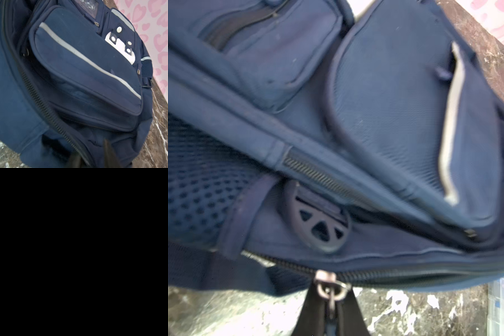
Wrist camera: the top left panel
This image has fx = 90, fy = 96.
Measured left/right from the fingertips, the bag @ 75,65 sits 24 millimeters left.
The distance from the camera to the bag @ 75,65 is 141 millimeters.
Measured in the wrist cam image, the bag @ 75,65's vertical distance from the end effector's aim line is 47 millimeters up.
